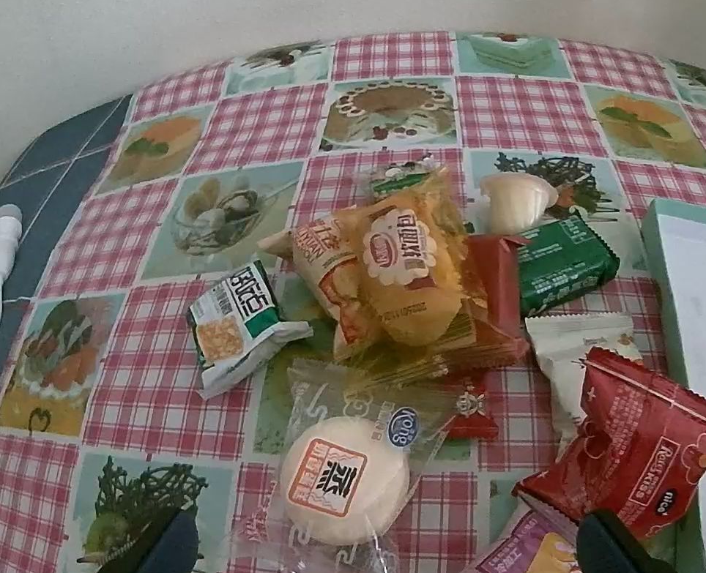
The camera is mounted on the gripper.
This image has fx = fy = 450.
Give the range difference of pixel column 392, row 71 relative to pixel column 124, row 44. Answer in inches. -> -3.5
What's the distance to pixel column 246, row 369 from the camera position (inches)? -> 9.4
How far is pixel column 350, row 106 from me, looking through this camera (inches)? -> 16.0
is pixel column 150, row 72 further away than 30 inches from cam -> no
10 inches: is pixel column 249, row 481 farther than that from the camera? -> no
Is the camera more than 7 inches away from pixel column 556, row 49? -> yes
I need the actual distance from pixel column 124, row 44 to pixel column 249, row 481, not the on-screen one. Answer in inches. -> 24.1
